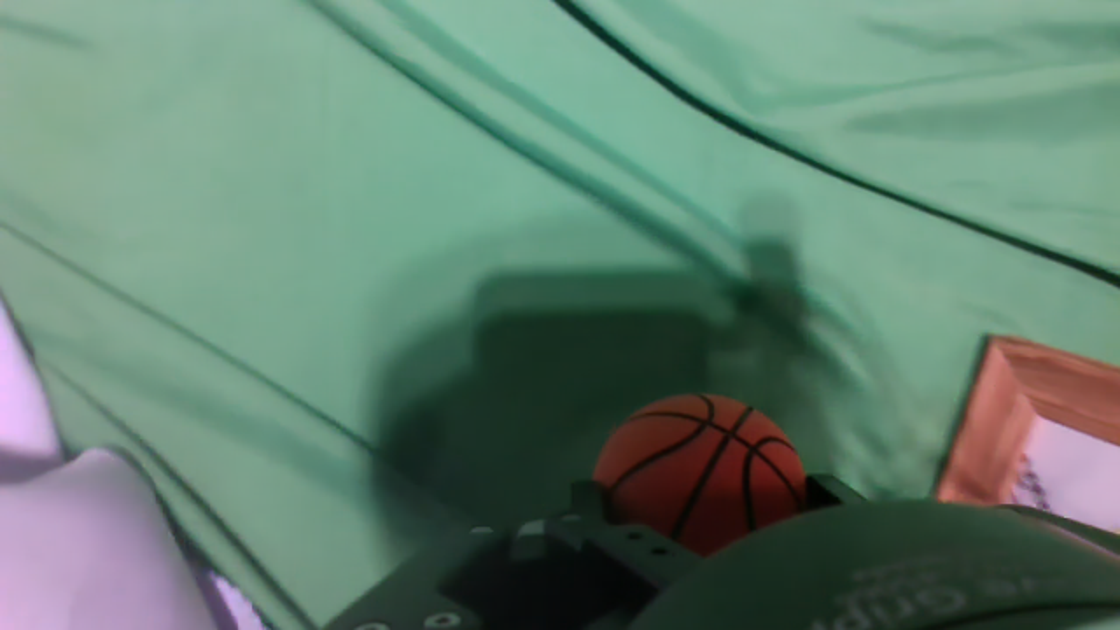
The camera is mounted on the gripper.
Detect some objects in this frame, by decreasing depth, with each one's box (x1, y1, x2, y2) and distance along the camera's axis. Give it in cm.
brown wooden frame: [934, 336, 1120, 506]; 35.8 cm
light purple cloth: [0, 299, 261, 630]; 29.0 cm

